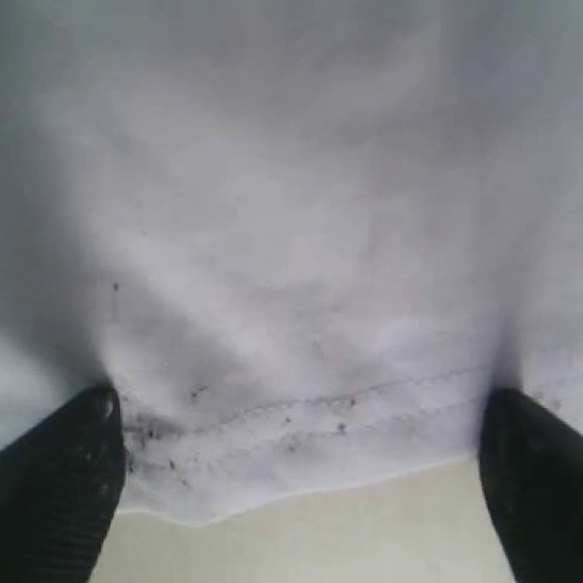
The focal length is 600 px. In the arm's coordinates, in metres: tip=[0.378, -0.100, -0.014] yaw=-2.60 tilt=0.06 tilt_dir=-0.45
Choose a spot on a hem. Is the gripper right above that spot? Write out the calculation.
Hem: pixel (323, 418)
Going straight down, the gripper lands at: (300, 425)
Error right in the image ≈ 0.005 m
Error up in the image ≈ 0.002 m
Image right, in the arm's axes = (cos(yaw), sin(yaw)) = (cos(-2.60), sin(-2.60)) = (-0.857, -0.516)
Image up, in the arm's axes = (-sin(yaw), cos(yaw)) = (0.516, -0.857)
Move = error right * image right + error up * image up = 0.005 * (-0.857, -0.516) + 0.002 * (0.516, -0.857) = (-0.003, -0.004) m
Goal = tip + move = (0.378, -0.100) + (-0.003, -0.004) = (0.375, -0.104) m
Length of the move = sqrt((-0.003)^2 + (-0.004)^2) = 0.005 m
Lined up (within 0.02 m)? 0.005 < 0.02, so yes
